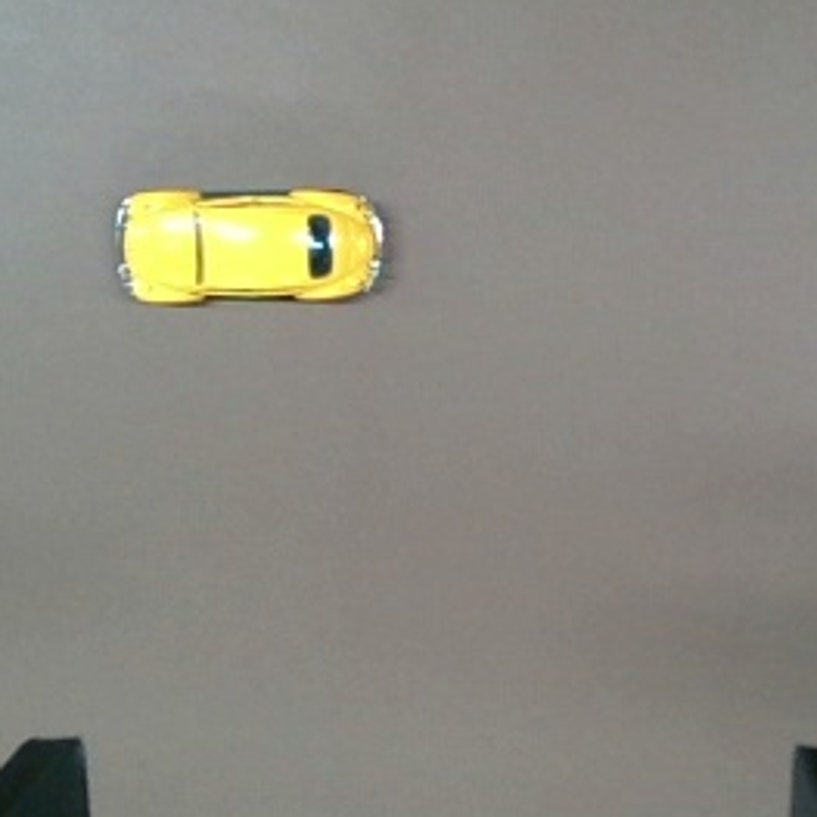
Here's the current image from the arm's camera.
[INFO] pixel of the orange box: not found
[INFO] the yellow beetle car width, estimated (centimeters): 4
